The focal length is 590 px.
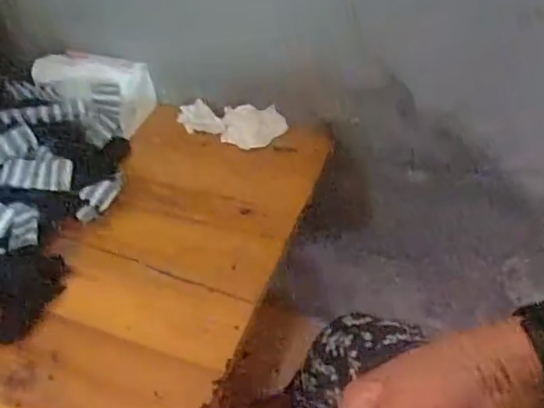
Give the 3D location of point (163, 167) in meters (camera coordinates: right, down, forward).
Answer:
(-0.134, -0.045, 0.729)

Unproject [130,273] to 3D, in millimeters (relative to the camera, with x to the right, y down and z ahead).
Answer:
(-149, 73, 625)

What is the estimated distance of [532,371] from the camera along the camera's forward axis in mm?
332

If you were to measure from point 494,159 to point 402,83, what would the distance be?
0.149 meters

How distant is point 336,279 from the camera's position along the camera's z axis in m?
0.889

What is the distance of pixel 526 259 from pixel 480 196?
0.415 feet

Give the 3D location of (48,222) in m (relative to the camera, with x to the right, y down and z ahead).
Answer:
(-0.246, 0.020, 0.649)

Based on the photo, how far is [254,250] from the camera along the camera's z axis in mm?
645

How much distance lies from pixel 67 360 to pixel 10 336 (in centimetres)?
7.8

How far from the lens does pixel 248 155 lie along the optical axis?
735 mm

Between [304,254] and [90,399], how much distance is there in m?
0.393

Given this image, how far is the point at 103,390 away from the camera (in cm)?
54.4

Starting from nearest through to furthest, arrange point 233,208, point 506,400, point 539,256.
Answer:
point 506,400, point 233,208, point 539,256

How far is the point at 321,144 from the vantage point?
72.4 cm

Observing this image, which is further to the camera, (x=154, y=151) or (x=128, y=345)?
(x=154, y=151)

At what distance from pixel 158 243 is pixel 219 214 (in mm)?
76

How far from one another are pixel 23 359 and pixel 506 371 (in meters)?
0.437

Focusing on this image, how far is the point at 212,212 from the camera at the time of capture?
676 mm

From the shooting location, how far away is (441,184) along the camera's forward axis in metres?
0.747

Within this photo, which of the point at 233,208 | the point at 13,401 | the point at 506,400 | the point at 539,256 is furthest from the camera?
the point at 539,256

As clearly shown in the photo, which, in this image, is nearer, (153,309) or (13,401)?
(13,401)

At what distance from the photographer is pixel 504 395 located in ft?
1.080

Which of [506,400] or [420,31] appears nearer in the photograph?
[506,400]
